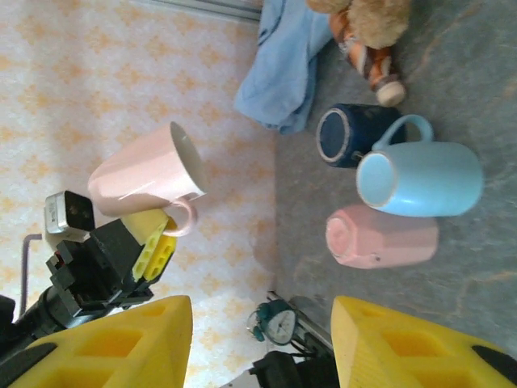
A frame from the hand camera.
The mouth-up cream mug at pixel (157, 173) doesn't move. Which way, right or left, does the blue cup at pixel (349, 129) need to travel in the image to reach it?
Left

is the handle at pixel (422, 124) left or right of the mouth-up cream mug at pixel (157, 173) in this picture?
Right

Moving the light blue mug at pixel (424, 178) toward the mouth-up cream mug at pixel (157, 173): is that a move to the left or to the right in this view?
Left

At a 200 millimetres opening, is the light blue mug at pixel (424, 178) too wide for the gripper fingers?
No

